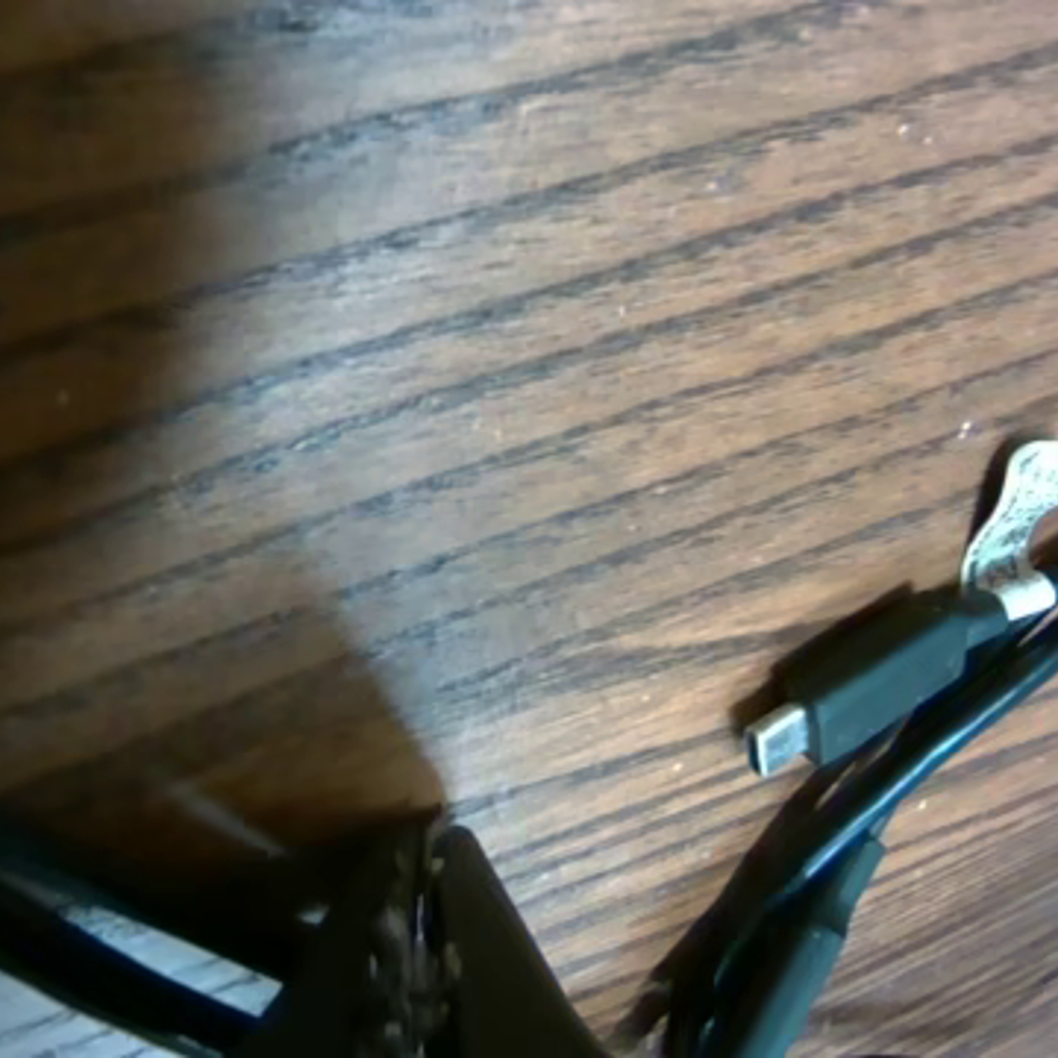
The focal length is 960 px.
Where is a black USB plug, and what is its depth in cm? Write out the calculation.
Location: (886, 659)
Endpoints: (751, 752), (981, 594)
Size in pixels = √((981 − 751)² + (752 − 594)²) = 279 px
Real size ≈ 3.3 cm
Distance = focal length × real size / size in pixels = 960 × 3.3 / 279 = 11.4 cm
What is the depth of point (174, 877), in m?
0.086
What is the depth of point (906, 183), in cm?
8.6
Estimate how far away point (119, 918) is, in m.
0.086
